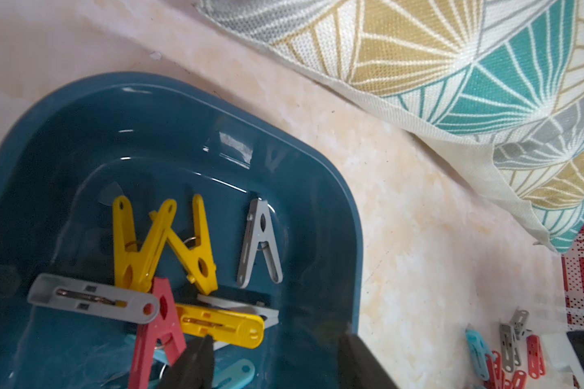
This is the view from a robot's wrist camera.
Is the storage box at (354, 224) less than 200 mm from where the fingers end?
Yes

